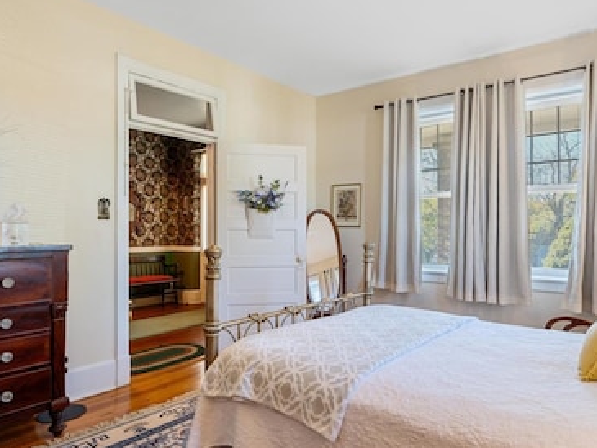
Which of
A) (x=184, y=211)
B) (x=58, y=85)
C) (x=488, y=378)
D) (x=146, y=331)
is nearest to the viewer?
(x=488, y=378)

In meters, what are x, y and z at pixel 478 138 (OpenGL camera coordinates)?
(1.61, 0.77, -3.77)

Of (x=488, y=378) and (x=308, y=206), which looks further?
(x=308, y=206)

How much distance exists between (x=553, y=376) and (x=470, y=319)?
0.93 m

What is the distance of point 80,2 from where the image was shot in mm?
3093

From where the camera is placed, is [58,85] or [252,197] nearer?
[58,85]

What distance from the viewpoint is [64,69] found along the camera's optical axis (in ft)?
9.88

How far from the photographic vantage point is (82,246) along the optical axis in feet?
10.2

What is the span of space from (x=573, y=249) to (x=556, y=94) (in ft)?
4.37

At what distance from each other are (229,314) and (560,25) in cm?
375

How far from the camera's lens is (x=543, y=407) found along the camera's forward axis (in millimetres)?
1201

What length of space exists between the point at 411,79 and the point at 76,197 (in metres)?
3.31

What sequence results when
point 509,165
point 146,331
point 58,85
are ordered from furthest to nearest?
point 146,331 > point 509,165 > point 58,85

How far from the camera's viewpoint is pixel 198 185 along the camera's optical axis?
24.5 ft

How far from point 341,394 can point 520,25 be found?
326 cm

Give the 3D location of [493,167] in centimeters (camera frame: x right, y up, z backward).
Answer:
(170, 49, -368)

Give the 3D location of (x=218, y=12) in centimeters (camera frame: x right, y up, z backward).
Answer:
(-60, 160, -321)

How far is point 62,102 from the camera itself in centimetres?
300

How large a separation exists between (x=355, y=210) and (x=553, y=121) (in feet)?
6.75

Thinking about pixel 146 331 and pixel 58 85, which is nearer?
pixel 58 85

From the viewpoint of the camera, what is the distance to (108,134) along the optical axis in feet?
10.7

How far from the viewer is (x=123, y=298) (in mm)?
3320

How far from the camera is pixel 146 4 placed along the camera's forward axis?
3.13 meters
